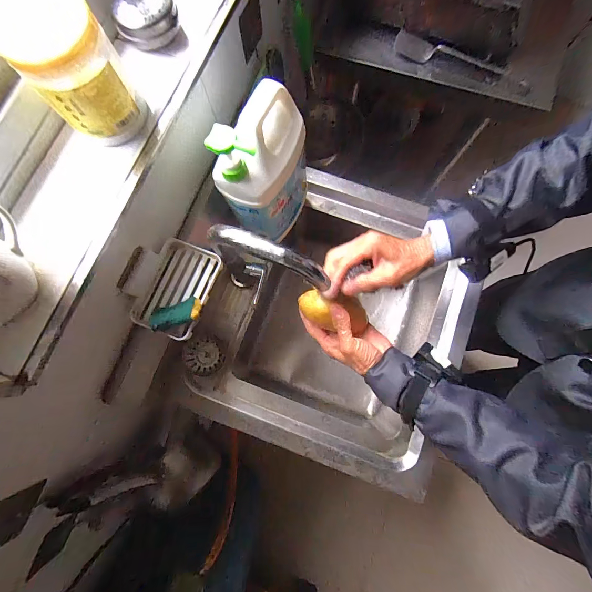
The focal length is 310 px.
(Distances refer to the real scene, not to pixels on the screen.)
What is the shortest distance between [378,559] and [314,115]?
169.8 cm

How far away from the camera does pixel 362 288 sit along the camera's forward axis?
1.323 ft

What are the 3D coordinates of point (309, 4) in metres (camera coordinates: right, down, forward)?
(0.026, -0.563, 0.592)

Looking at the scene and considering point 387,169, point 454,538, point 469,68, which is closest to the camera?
point 469,68

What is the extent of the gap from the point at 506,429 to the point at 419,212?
39.1cm

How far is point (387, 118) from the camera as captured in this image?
30.50 inches

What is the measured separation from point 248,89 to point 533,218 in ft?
1.528

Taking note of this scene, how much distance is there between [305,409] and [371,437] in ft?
0.395

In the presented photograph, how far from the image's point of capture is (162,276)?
41.7cm

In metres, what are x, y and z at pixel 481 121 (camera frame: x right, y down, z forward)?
(0.454, -0.427, 0.748)

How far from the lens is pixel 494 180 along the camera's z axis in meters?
0.381

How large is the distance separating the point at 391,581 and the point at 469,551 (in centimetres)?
43.8

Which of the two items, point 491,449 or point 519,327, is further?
point 519,327

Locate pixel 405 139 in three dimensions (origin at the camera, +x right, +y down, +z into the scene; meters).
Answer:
(0.298, -0.426, 0.832)

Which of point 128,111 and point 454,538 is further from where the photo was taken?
point 454,538

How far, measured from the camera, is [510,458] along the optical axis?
320mm

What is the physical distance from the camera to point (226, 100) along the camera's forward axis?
0.478 meters

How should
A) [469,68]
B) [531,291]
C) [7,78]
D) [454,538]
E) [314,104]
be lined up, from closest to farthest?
[7,78] → [531,291] → [469,68] → [314,104] → [454,538]

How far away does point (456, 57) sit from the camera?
633mm

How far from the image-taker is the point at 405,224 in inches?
23.07

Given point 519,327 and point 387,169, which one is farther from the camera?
point 387,169

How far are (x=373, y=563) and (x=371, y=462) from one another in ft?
3.835

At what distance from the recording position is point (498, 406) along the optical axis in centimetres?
36.9
